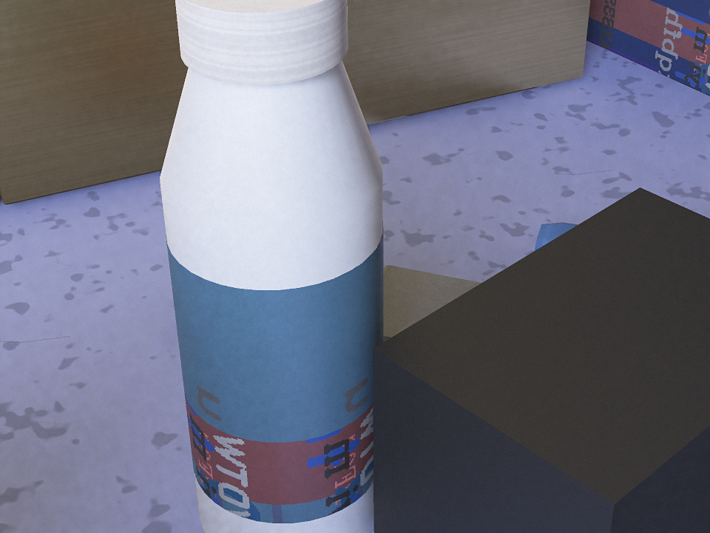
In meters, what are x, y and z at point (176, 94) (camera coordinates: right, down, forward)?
(-0.057, -0.055, 0.394)

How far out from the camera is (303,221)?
0.720 ft

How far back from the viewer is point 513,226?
0.381 metres

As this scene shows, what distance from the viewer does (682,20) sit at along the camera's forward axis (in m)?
0.448

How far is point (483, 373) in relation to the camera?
230 mm

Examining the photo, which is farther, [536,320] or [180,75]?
[180,75]

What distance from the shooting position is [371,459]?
26.5 centimetres

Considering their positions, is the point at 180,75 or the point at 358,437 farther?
the point at 180,75

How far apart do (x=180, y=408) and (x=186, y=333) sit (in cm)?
7.4

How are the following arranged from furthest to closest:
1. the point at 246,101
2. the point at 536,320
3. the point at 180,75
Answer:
the point at 180,75, the point at 536,320, the point at 246,101

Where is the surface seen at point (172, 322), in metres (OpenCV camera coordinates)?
(-0.051, 0.015, 0.343)

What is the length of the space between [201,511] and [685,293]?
0.115 metres

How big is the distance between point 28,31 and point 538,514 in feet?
0.735

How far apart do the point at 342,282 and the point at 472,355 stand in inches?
1.12

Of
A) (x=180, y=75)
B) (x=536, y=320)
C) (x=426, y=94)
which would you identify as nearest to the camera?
(x=536, y=320)

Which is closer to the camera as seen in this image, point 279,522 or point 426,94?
point 279,522

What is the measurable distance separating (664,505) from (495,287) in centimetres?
5.7

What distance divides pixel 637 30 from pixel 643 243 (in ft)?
0.734

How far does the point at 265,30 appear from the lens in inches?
8.02

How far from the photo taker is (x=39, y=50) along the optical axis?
368mm

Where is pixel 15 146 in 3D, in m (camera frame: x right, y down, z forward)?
(-0.104, -0.037, 0.381)

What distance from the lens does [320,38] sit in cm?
20.9

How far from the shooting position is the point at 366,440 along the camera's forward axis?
0.259m
